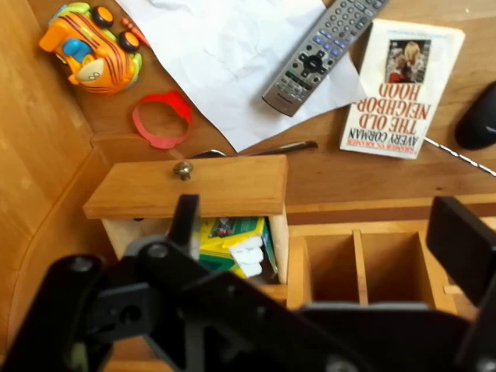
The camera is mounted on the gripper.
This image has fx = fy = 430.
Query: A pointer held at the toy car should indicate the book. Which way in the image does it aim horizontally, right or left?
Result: Right.
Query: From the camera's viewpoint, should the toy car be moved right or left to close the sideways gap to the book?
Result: Right.
